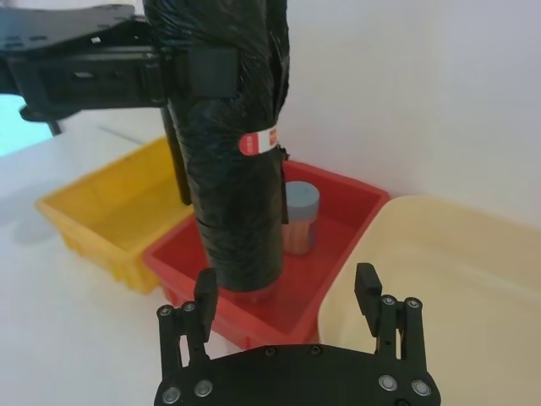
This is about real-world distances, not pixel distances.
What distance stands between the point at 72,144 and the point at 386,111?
0.565 meters

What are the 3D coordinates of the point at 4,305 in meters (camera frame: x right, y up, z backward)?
(-0.291, -0.112, -0.358)

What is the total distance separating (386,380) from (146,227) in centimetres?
40.9

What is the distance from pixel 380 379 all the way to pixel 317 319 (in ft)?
0.553

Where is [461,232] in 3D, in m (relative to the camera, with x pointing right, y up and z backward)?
(0.213, -0.033, -0.372)

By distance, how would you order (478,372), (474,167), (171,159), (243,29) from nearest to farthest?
(243,29) < (478,372) < (474,167) < (171,159)

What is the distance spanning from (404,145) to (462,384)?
24.4cm

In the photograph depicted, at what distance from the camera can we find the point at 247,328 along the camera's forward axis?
259 millimetres

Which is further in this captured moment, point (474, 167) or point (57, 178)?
point (57, 178)

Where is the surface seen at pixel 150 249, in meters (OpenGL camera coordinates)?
(-0.120, -0.045, -0.327)

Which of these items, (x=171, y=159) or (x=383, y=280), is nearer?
(x=383, y=280)

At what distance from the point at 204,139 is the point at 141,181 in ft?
1.286

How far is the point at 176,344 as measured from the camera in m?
0.132

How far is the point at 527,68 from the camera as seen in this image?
0.918ft

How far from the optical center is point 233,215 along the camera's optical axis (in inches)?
6.63

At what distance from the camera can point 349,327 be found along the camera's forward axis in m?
0.332

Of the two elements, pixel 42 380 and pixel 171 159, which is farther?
pixel 171 159

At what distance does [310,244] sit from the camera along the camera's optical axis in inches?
16.00

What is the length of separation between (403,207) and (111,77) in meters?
0.344

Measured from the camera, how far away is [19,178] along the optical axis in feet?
1.744

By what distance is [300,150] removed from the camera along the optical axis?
0.470 m

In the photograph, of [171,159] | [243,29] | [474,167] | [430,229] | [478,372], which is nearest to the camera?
[243,29]

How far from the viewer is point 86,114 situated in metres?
0.704
